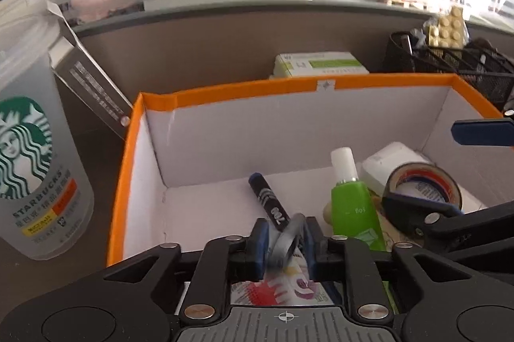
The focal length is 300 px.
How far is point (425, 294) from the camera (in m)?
0.06
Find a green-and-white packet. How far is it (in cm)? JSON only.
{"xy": [319, 64], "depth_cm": 31.5}
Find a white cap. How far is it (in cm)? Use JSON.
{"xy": [344, 165], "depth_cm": 20.3}
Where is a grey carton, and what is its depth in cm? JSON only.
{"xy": [88, 86], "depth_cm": 19.2}
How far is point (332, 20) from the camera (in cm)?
31.2
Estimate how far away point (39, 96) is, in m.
0.14
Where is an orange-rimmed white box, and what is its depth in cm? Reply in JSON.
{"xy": [223, 90], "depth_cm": 20.4}
